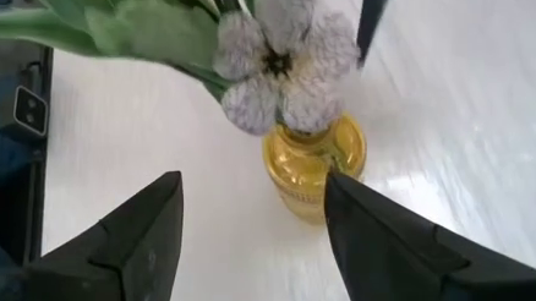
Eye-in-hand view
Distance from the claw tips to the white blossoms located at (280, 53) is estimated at 3.9 cm.
